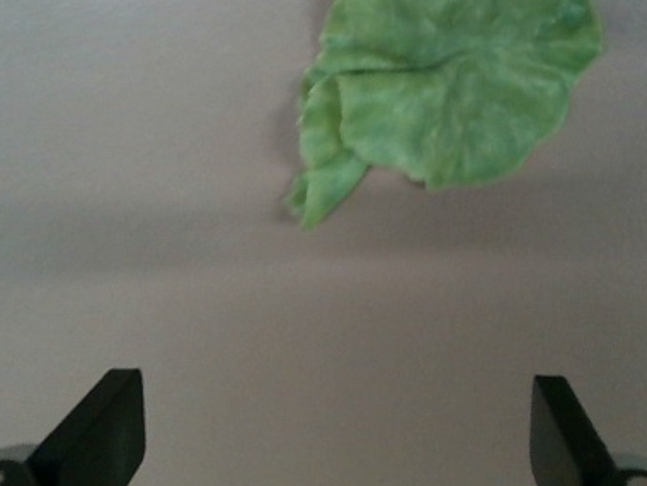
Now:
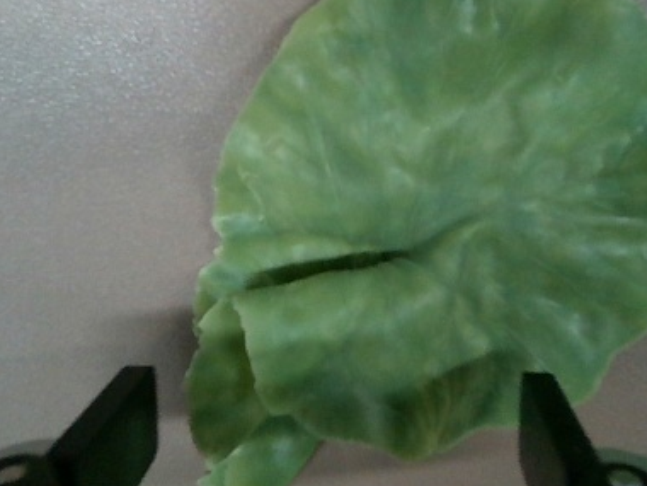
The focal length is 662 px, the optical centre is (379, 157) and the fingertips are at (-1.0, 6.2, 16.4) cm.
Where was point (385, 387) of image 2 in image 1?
[410, 134]
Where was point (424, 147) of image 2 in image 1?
[443, 10]
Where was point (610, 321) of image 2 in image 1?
[532, 125]
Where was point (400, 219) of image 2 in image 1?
[425, 49]
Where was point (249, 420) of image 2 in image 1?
[328, 152]
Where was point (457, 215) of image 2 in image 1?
[456, 50]
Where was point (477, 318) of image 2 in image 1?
[460, 111]
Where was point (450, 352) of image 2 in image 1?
[445, 126]
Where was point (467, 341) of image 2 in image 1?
[454, 124]
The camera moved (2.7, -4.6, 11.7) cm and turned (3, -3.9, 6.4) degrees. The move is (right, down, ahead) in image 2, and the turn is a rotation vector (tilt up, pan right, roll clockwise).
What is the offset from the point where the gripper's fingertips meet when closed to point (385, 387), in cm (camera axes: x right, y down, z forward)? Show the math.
Same point in image 1: (410, 134)
Lens distortion: small
Without the rotation = (410, 134) rotated by (-3, 3.9, -6.4) degrees = (454, 163)
Shift in y = 163 - 387 = -224 px
Pixels from centre = 163 - 157 = 6 px
Depth = (focal length * move down - pixels from centre * move ahead) / shift = (662 * (-4.6) - 6 * 11.7) / (-224) = (-3045.2 - 70.2) / (-224) = -3115.4 / (-224) = 13.9 cm
Right of the camera = (x - centre x) * depth / focal length = (385 - 379) * 13.9 / 662 = 0.1 cm
Down from the camera = (y - centre y) * depth / focal length = (387 - 157) * 13.9 / 662 = 4.8 cm
From the fingertips = (right, down, depth) - fingertips = (0.1, 4.8, 13.9) - (-1.0, 6.2, 16.4) = (1.1, -1.4, -2.5) cm
If I closed now, would that point be between the fingertips? maybe
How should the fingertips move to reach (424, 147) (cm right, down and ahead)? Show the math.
Same point in image 1: (443, 10)
Lens distortion: small
Without the rotation = (443, 10) rotated by (-3, 3.9, -6.4) degrees = (473, 36)
Shift in y = 36 - 147 = -111 px
Pixels from centre = 36 - 157 = -121 px
Depth = (focal length * move down - pixels from centre * move ahead) / shift = (662 * (-4.6) - (-121) * 11.7) / (-111) = (-3045.2 - (-1415.7)) / (-111) = -1629.5 / (-111) = 14.7 cm
Right of the camera = (x - centre x) * depth / focal length = (424 - 379) * 14.7 / 662 = 1.0 cm
Down from the camera = (y - centre y) * depth / focal length = (147 - 157) * 14.7 / 662 = -0.2 cm
From the fingertips = (right, down, depth) - fingertips = (1.0, -0.2, 14.7) - (-1.0, 6.2, 16.4) = (2.0, -6.4, -1.7) cm
If I closed now, would that point be between the fingertips? no
